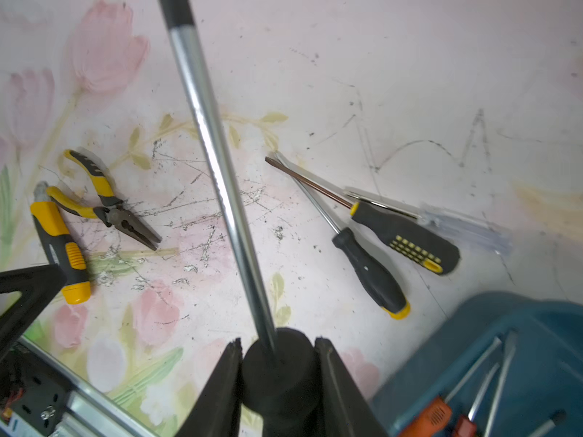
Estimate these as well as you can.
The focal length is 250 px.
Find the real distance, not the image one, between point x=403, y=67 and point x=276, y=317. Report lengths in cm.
I get 26.6 cm.

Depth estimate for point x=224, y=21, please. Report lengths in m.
About 0.267 m from the camera.

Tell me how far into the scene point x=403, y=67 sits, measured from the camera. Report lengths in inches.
Close to 9.6 in.

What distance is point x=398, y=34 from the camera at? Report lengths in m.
About 0.243 m.

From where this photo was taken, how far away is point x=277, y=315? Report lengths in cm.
Depth: 26.1 cm.

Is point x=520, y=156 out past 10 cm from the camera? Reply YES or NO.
YES

